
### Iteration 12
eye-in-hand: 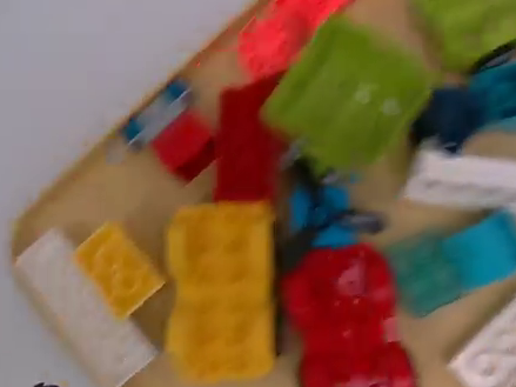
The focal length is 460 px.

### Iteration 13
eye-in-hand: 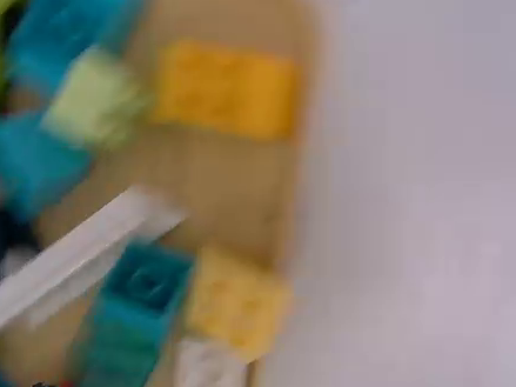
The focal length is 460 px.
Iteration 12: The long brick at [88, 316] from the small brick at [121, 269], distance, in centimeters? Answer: approx 3.7 cm
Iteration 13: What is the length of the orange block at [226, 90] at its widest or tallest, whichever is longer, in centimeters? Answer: My estimate is 6.2 cm.
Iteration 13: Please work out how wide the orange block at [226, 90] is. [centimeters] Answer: Approximately 3.5 cm.
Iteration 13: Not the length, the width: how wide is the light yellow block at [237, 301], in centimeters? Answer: It's about 4.4 cm across.
